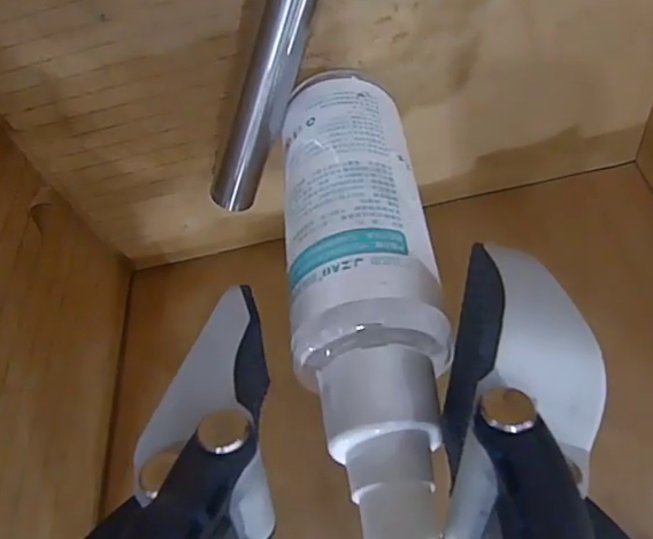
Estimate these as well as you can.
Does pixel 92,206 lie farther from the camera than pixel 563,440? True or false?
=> true
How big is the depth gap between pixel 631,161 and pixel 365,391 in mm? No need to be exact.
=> 94
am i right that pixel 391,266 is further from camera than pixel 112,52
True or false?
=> false
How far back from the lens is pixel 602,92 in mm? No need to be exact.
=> 187
